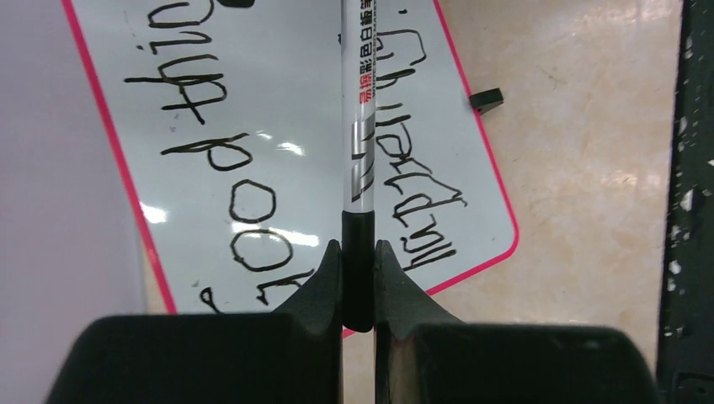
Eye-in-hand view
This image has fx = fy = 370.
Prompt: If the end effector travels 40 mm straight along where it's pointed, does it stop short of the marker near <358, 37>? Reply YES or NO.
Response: NO.

